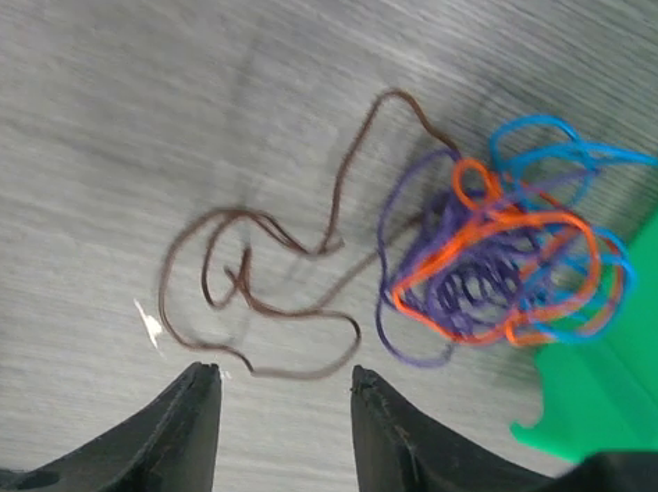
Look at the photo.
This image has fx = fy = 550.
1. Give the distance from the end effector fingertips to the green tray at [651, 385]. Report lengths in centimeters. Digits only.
13.6
